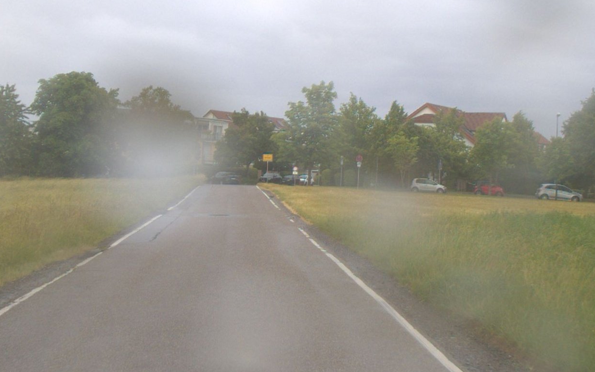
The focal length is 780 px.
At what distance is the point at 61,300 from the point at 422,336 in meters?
4.23

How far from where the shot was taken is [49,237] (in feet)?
50.9

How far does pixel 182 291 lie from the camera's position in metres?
9.98

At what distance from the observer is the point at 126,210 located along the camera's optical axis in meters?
22.8

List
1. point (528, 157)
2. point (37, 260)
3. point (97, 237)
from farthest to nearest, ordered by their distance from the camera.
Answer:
1. point (528, 157)
2. point (97, 237)
3. point (37, 260)

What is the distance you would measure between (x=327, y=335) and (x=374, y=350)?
27.7 inches

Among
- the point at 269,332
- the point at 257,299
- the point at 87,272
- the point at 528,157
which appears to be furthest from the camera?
the point at 528,157

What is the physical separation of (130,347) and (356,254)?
895 cm

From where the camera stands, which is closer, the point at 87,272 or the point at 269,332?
the point at 269,332

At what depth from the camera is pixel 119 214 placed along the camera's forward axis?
67.0 feet

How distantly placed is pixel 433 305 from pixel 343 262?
4.41 m

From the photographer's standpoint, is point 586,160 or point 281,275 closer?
point 281,275

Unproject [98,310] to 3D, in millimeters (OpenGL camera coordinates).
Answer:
(-2214, -1314, -8545)

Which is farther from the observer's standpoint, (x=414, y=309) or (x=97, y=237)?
(x=97, y=237)

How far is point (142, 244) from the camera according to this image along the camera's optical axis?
53.6ft

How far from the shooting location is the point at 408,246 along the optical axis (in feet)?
46.6

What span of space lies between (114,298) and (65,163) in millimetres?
67604

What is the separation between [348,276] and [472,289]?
3050mm

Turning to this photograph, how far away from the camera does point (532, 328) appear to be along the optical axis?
23.9 ft

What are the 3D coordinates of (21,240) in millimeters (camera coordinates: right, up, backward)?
(-4677, -887, -12943)

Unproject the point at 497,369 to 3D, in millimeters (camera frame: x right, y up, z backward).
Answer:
(1696, -1484, -6734)

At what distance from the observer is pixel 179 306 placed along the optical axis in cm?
887

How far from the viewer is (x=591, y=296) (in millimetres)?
7903
